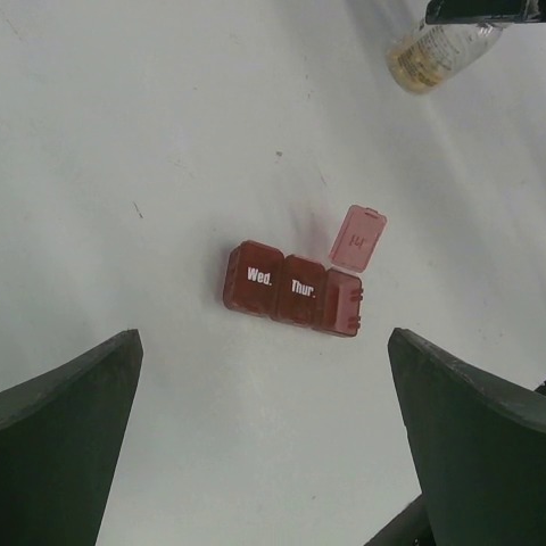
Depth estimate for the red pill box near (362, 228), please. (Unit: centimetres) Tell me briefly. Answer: Measured from the camera, the red pill box near (362, 228) is 27.2cm away.
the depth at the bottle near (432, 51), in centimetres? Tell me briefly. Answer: The bottle near (432, 51) has a depth from the camera of 33.5cm.
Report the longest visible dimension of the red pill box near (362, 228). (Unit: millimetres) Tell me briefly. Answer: The length of the red pill box near (362, 228) is about 39mm.
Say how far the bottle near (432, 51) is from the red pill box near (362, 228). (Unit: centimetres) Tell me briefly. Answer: The straight-line distance between the bottle near (432, 51) and the red pill box near (362, 228) is 16.9cm.
